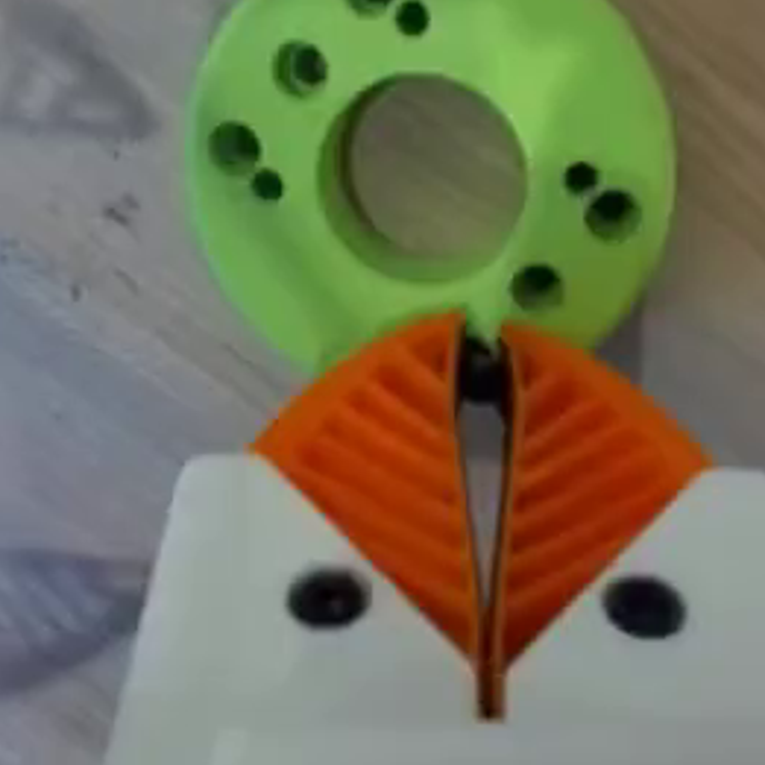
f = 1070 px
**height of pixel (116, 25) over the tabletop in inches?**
0.0

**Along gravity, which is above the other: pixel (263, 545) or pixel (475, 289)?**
pixel (263, 545)

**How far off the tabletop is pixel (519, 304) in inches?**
1.6

